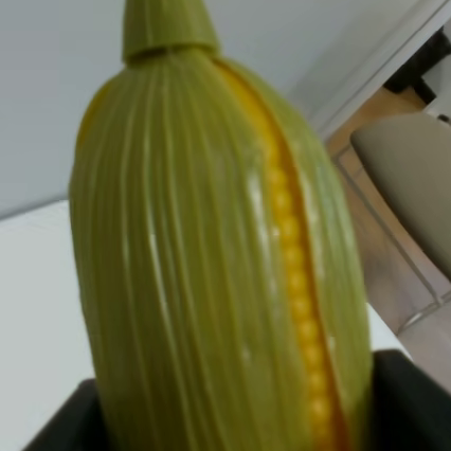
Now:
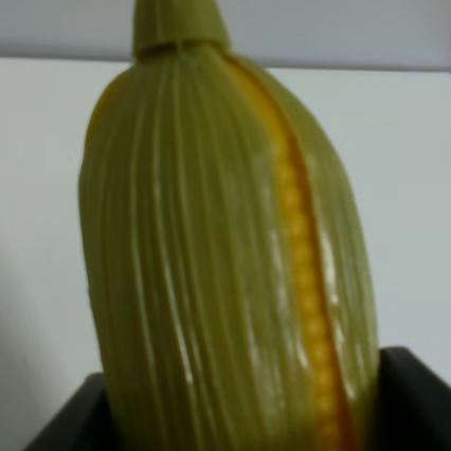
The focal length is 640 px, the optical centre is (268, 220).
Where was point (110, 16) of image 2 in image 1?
out of view
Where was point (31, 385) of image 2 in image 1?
out of view
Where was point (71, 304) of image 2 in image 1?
out of view
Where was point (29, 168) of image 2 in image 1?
out of view
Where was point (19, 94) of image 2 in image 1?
out of view
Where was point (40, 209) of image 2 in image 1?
out of view
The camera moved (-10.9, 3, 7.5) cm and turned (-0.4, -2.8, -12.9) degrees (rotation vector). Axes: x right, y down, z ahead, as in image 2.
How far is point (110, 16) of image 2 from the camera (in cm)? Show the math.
Same point in image 1: out of view, so can't triangulate
Depth by eye: about 28.2 cm
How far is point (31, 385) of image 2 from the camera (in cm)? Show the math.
Same point in image 1: out of view, so can't triangulate
Depth by eye: about 22.9 cm
